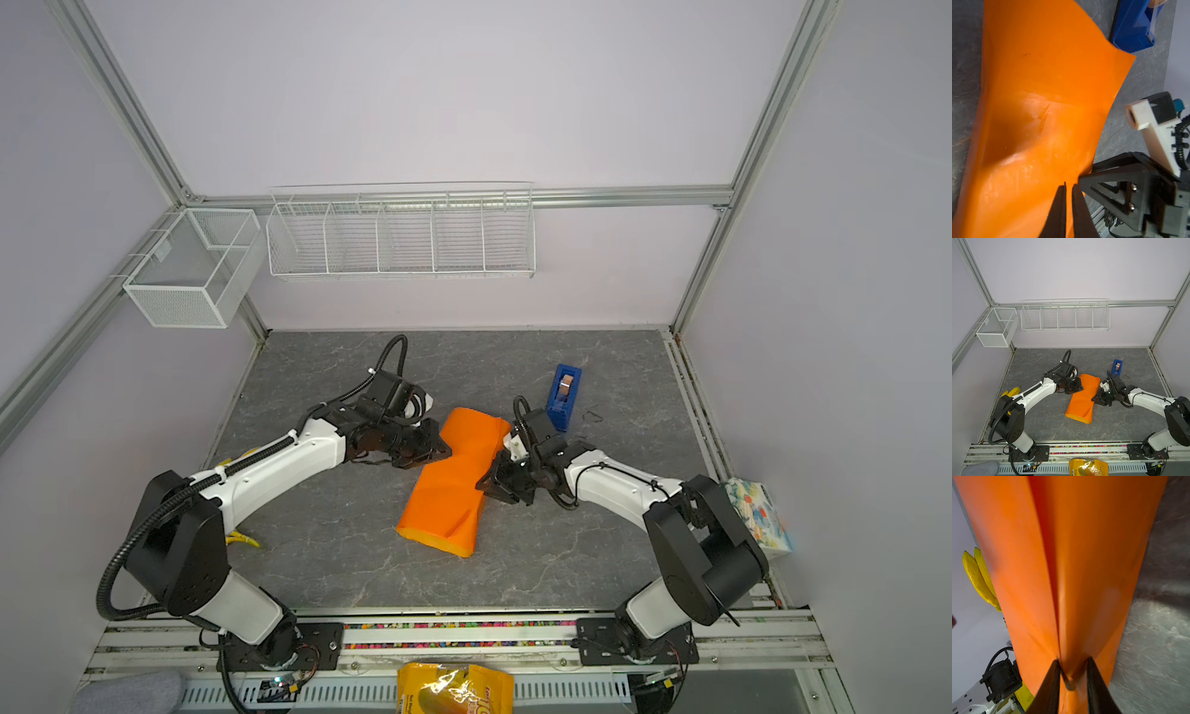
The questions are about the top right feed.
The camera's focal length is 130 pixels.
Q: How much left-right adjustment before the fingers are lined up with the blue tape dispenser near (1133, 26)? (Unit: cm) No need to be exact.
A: 12cm to the right.
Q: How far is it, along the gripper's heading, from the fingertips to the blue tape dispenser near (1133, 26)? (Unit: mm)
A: Around 219mm.
